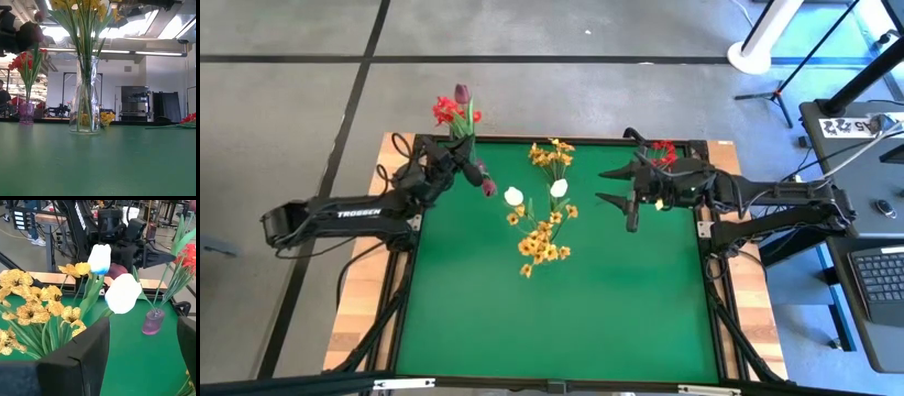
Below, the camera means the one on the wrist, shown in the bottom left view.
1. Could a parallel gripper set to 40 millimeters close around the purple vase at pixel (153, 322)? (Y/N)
N
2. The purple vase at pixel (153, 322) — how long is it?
89 millimeters
